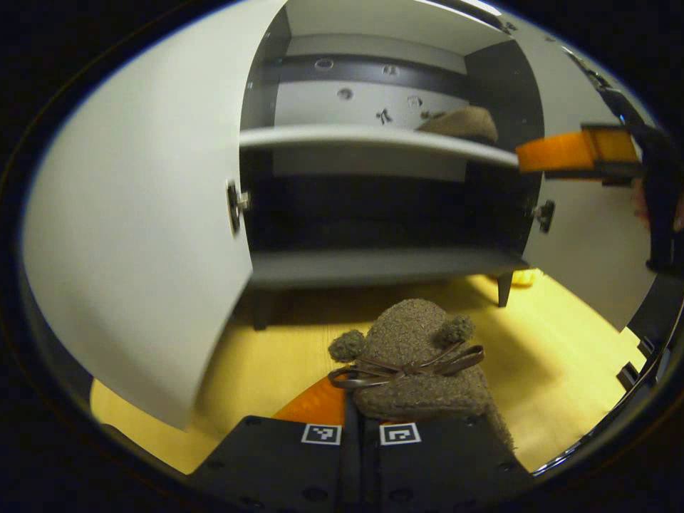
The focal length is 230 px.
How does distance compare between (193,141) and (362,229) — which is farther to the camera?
(362,229)

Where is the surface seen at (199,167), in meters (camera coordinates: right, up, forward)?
(-0.119, 0.082, 0.148)

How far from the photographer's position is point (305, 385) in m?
0.25

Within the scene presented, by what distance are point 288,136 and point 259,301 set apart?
0.27m

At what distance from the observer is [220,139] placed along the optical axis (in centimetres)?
17.1

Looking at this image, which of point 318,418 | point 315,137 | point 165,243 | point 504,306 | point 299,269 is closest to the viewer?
point 318,418

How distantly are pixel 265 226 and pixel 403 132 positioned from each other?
34.1 cm

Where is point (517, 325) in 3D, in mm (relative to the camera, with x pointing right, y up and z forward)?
(330, -148, 319)

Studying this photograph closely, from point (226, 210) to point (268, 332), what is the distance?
23.6 centimetres

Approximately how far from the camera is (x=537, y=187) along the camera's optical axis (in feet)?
0.86

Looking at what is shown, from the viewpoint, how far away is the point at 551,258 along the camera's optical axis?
243 millimetres

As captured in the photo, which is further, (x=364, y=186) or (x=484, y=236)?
(x=364, y=186)

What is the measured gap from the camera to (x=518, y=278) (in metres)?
0.42

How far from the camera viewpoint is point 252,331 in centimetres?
34.5

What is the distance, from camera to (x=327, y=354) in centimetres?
30.5

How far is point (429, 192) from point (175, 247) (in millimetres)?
552

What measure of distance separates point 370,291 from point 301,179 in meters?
0.33

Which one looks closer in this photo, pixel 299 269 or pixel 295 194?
pixel 299 269

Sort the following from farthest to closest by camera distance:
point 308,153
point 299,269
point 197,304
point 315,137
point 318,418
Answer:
1. point 308,153
2. point 299,269
3. point 315,137
4. point 197,304
5. point 318,418

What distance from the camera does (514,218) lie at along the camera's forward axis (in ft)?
1.10

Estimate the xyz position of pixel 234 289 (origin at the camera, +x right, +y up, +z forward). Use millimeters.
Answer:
(-119, -40, 229)

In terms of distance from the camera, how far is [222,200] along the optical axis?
200mm

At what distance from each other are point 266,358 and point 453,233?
436 millimetres
